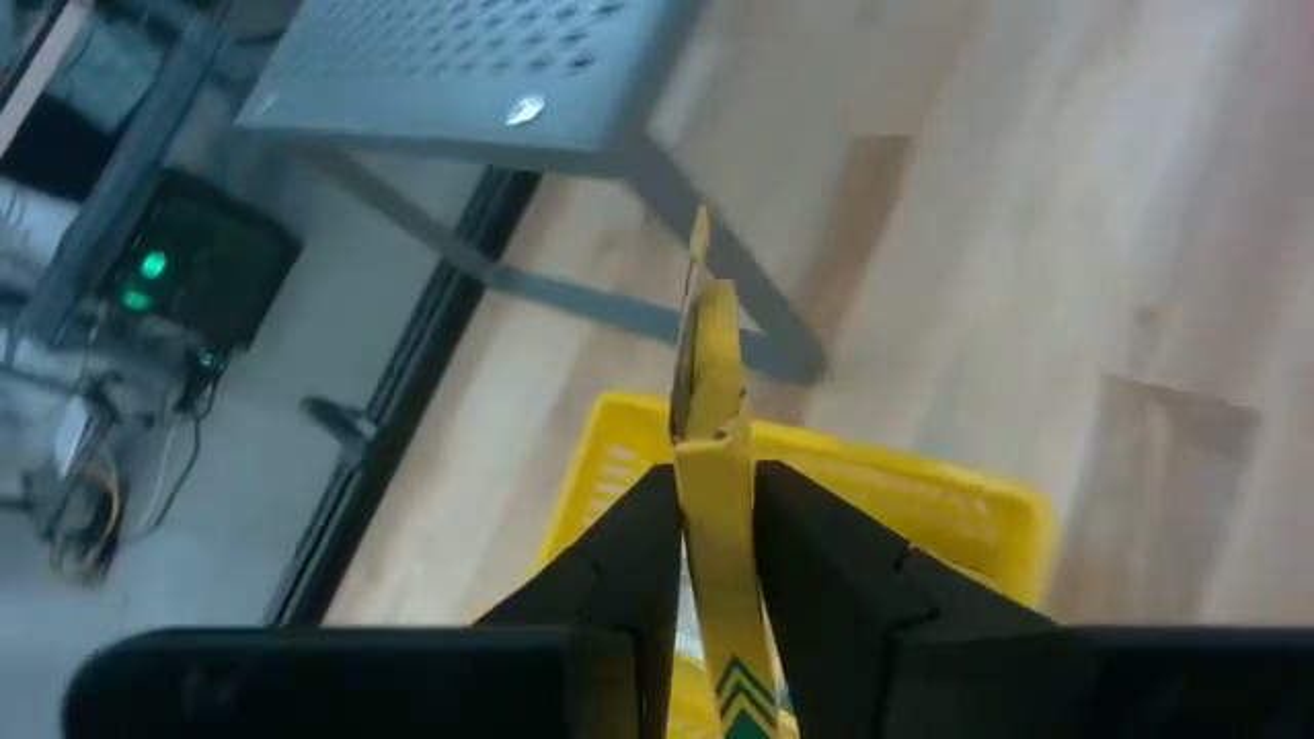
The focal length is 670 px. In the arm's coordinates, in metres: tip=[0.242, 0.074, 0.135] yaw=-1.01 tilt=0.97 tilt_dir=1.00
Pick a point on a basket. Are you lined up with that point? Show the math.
Basket: pixel (974, 516)
Spot straight below the gripper: (928, 612)
Gap right in the image ≈ 0.026 m
Gap up in the image ≈ 0.015 m
Image right, in the arm's axes = (cos(yaw), sin(yaw)) = (cos(-1.01), sin(-1.01)) = (0.532, -0.847)
Image up, in the arm's axes = (-sin(yaw), cos(yaw)) = (0.847, 0.532)
Move = gap right * image right + gap up * image up = 0.026 * (0.532, -0.847) + 0.015 * (0.847, 0.532) = (0.027, -0.014) m
New position = tip + move = (0.242, 0.074) + (0.027, -0.014) = (0.269, 0.060) m
Length of the move = sqrt(0.027^2 + (-0.014)^2) = 0.030 m
Lined up (within 0.02 m)? 0.030 >= 0.02, so no
